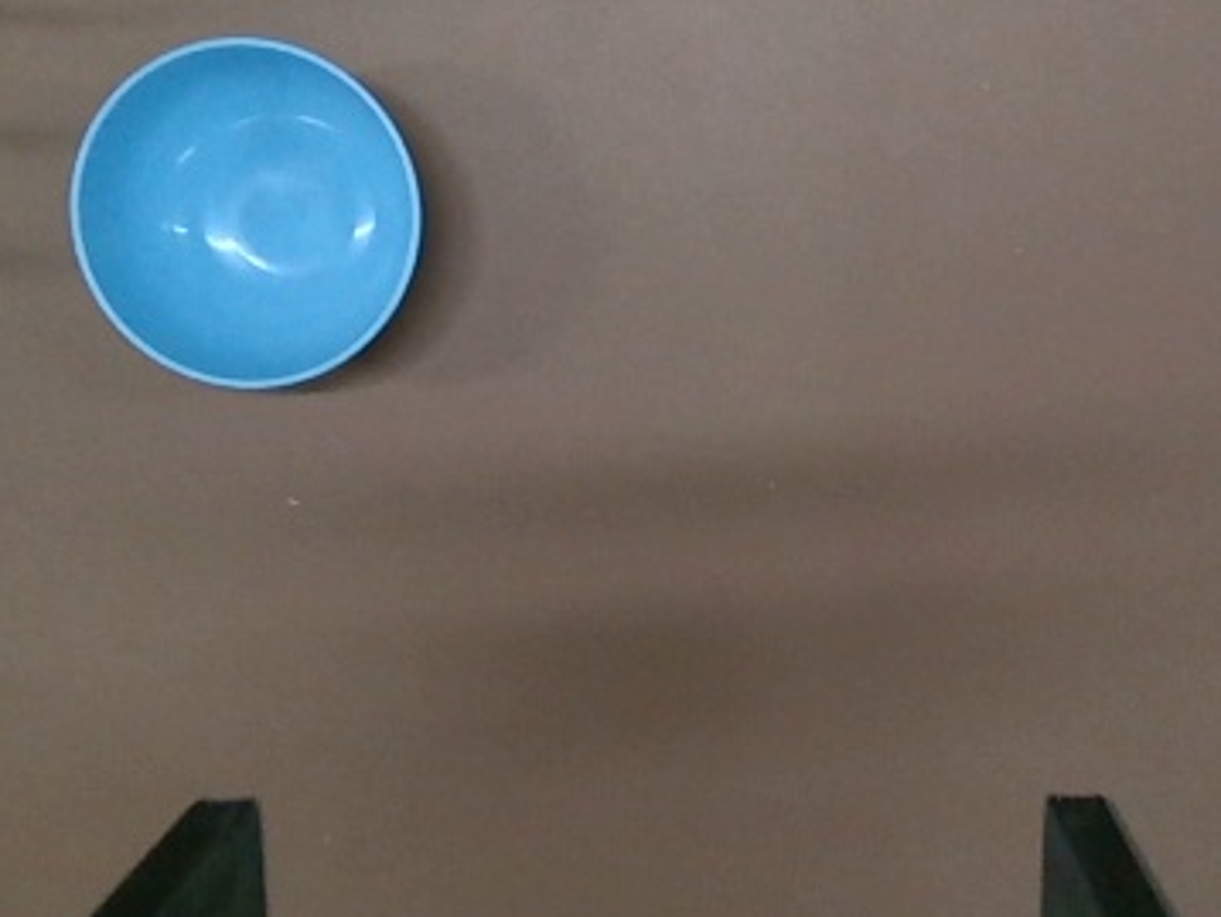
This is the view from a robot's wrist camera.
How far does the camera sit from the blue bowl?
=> The range from the camera to the blue bowl is 54.1 cm.
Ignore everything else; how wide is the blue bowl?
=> The blue bowl is approximately 13.0 cm in width.
